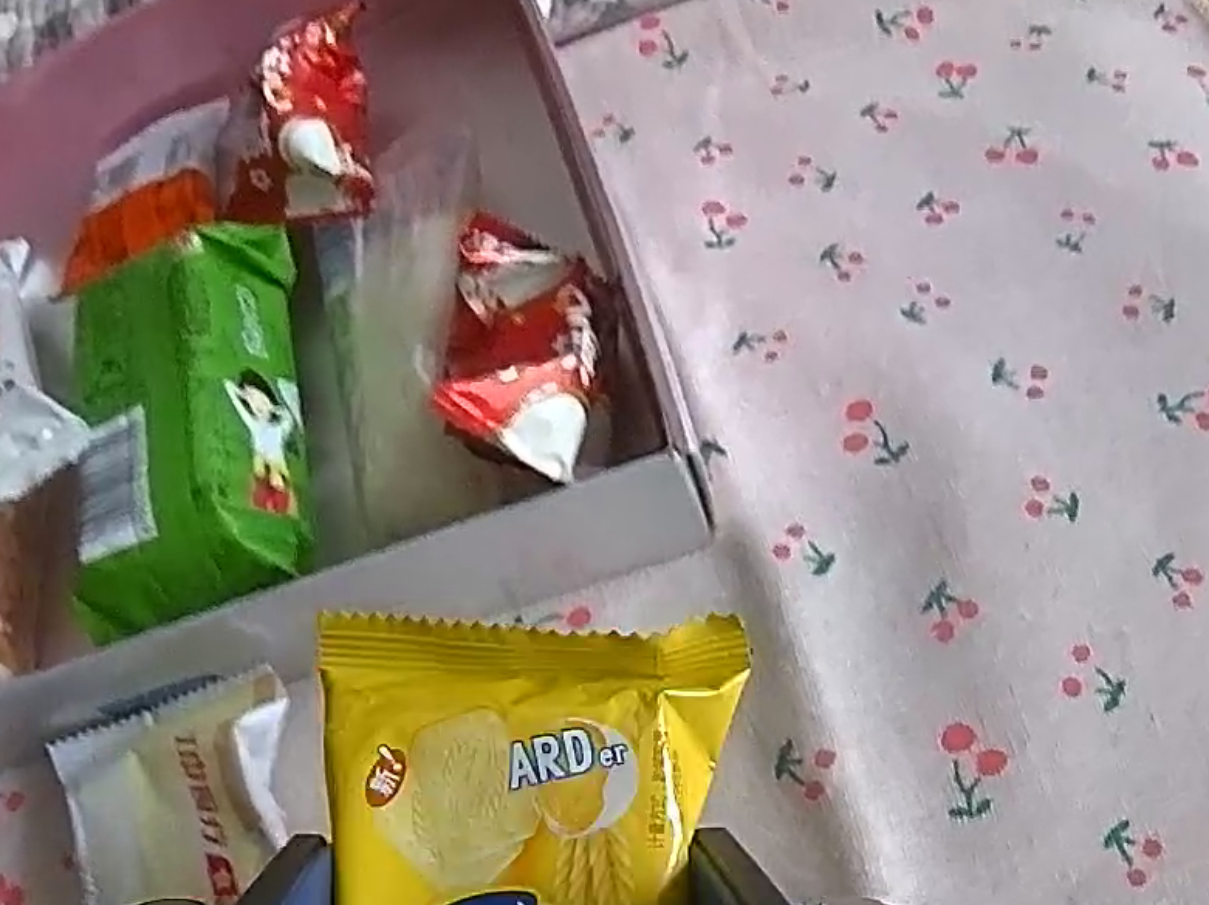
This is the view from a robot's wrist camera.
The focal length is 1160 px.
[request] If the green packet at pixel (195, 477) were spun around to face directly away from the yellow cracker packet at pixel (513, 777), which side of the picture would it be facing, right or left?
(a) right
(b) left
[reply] (b)
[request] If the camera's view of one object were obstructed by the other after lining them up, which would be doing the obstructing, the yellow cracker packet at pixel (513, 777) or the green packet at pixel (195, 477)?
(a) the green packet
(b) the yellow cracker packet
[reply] (b)
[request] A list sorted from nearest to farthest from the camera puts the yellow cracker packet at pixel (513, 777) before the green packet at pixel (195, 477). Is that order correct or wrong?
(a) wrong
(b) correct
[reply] (b)
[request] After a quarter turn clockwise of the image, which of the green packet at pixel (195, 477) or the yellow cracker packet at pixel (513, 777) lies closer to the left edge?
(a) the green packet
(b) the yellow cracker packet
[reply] (b)
